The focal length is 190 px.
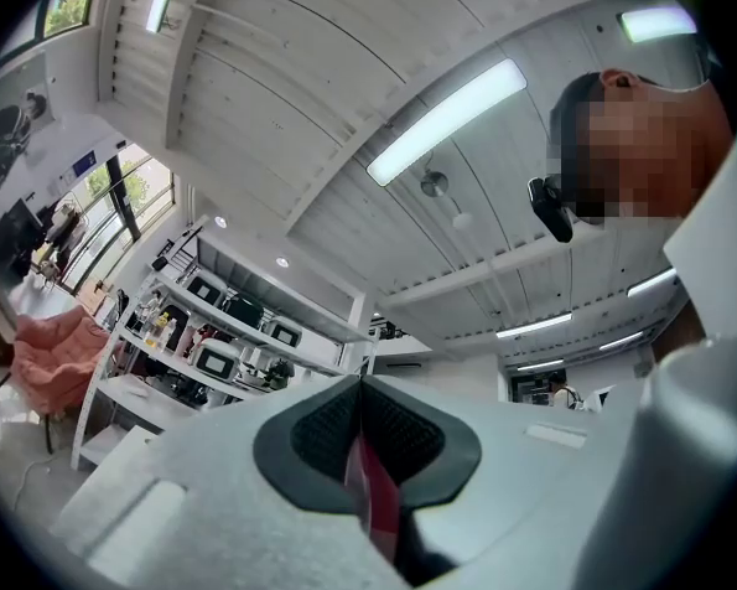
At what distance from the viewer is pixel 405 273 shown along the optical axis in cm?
267.6

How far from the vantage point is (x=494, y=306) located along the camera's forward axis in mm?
2896

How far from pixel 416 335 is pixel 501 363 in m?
3.002

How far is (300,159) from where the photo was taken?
1.526m

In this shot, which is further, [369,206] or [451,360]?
[451,360]

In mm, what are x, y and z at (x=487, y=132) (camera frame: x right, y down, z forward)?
(971, -1276, 1051)

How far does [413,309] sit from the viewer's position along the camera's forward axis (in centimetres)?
346.1

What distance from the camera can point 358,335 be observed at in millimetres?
1987

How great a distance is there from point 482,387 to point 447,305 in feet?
8.976

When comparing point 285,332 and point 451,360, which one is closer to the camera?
point 285,332

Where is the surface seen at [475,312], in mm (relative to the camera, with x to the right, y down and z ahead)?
(1917, 337, 3152)

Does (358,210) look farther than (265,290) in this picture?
Yes

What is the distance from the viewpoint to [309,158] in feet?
4.950

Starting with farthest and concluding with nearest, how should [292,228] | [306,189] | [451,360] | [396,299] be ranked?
1. [451,360]
2. [396,299]
3. [292,228]
4. [306,189]

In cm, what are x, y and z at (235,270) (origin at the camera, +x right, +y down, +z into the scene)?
(-116.5, -20.3, 142.2)

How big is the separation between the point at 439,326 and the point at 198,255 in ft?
13.415

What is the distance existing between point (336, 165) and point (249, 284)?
1342 mm

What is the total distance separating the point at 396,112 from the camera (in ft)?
3.169

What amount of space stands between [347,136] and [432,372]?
5.608m

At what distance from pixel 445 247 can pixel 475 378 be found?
3.911 m

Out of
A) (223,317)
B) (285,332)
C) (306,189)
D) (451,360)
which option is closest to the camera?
(223,317)

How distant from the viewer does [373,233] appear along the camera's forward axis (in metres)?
2.193

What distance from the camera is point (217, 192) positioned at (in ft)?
5.568
